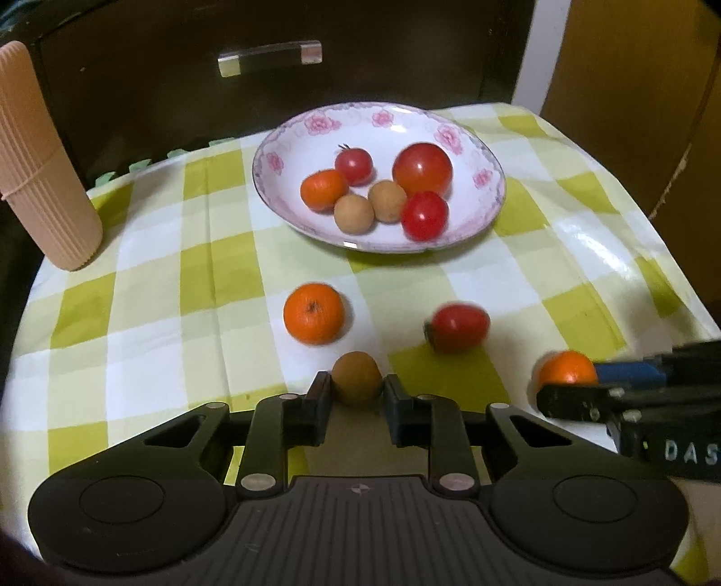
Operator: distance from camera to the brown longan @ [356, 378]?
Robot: 14.6 centimeters
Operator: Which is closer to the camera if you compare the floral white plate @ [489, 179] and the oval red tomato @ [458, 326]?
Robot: the oval red tomato
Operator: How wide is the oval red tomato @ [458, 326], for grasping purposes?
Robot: 3.6 centimeters
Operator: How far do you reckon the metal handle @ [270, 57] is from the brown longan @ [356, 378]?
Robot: 27.0 centimeters
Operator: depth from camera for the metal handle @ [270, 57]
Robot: 22.6 centimeters
